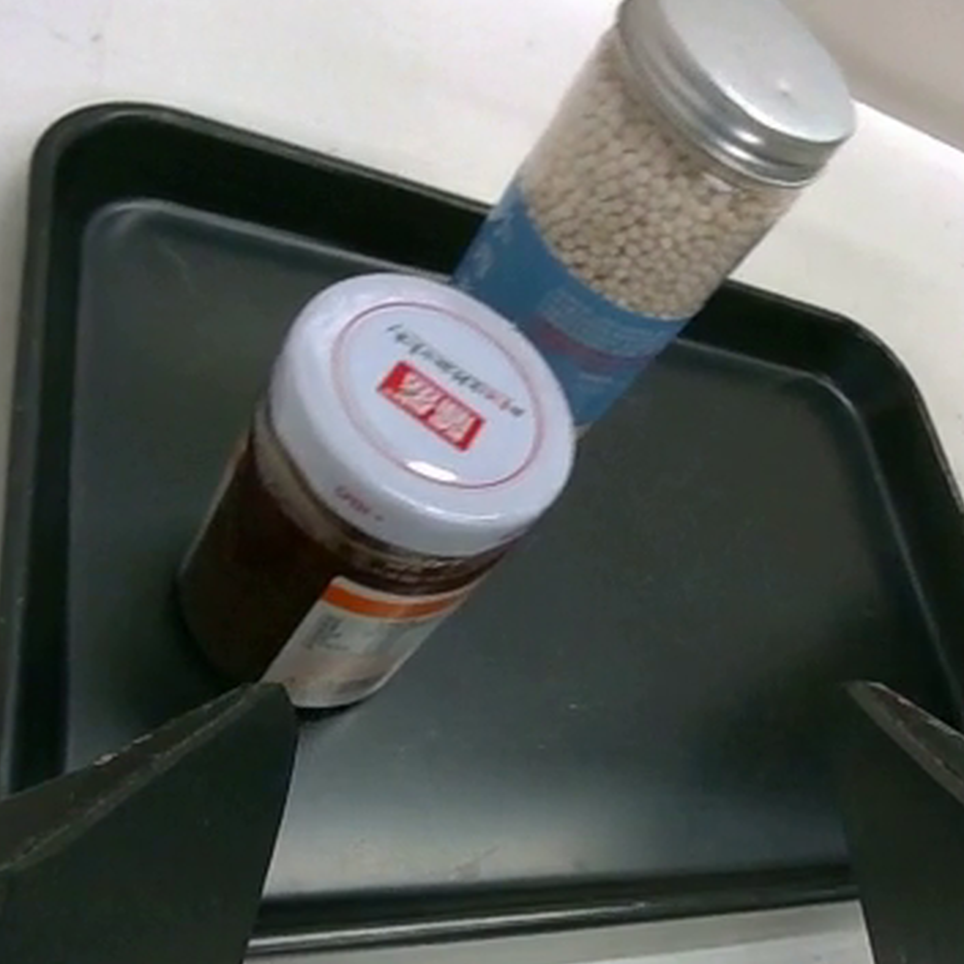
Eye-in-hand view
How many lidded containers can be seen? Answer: Two containers
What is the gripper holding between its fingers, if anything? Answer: The gripper isn't holding anything between its open fingers.
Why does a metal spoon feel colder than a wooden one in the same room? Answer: Metal conducts heat away from your hand faster than wood does.
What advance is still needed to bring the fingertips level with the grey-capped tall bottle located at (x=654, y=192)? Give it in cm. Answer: 13.9 cm.
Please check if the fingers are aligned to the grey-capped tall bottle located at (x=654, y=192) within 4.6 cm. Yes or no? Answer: Yes
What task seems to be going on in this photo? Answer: A gripper seems to be getting ready to pick up or move something on a dark tray.
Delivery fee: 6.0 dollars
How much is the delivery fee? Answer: 6.0 dollars
